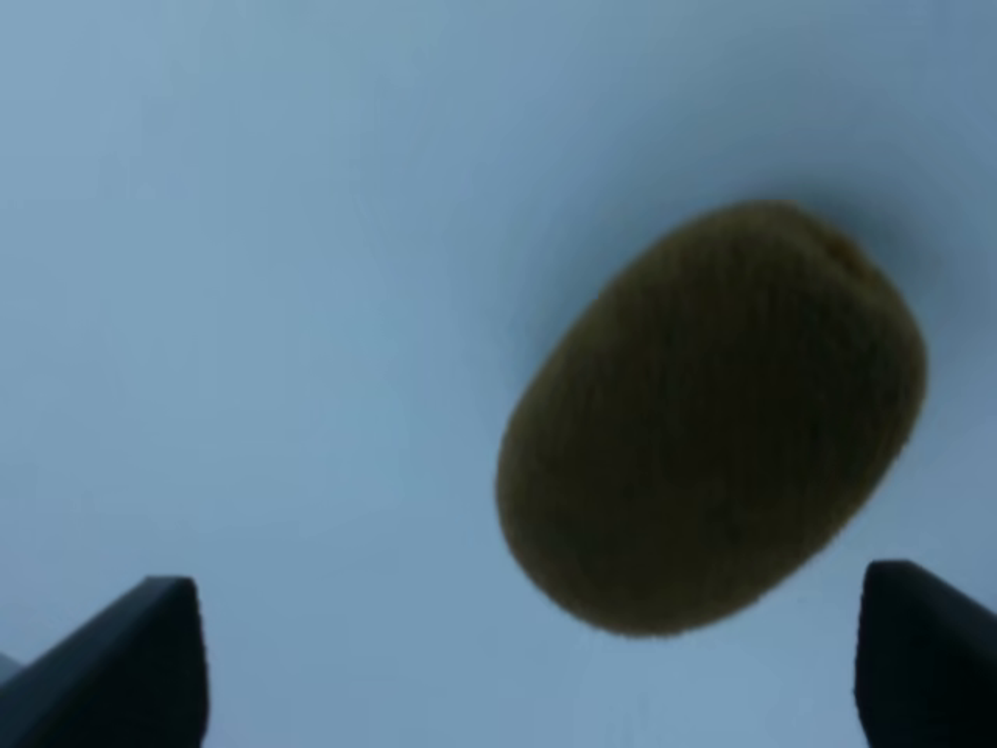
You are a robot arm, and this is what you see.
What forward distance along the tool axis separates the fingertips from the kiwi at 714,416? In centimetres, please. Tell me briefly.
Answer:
Approx. 2.9 centimetres.
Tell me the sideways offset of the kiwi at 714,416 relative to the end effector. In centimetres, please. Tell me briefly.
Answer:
Roughly 2.8 centimetres to the right.
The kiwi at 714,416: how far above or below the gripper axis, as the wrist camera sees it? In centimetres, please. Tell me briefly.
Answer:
Target offset 1.5 centimetres up.
